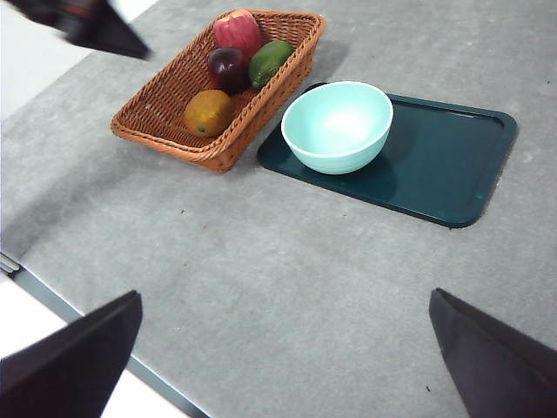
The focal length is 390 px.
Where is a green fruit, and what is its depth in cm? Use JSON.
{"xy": [268, 59], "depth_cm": 52.3}
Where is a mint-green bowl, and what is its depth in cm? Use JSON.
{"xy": [338, 124], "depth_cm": 47.2}
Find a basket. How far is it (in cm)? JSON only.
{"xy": [166, 104], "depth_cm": 56.3}
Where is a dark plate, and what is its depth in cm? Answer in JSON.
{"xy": [452, 166], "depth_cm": 41.4}
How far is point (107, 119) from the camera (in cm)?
63.3
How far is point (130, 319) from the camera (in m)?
0.116
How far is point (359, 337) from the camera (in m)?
0.335
